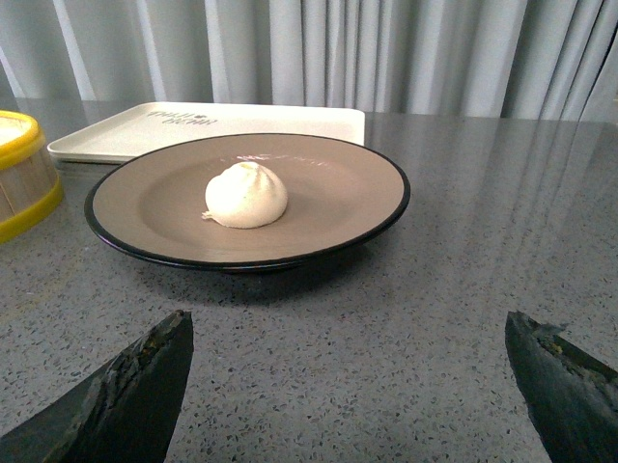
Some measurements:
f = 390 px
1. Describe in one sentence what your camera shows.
A pale bun sits on a brown plate with a dark rim on a speckled grey surface, with a cream board-like object behind it, part of a yellow-rimmed container at the left, and pale curtain-like folds in the background.
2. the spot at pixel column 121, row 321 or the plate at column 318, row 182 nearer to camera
The spot at pixel column 121, row 321
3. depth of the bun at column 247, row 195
~10.4 in
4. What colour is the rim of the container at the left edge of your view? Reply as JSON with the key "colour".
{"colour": "yellow"}
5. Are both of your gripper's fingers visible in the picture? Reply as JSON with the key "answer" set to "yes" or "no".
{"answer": "yes"}
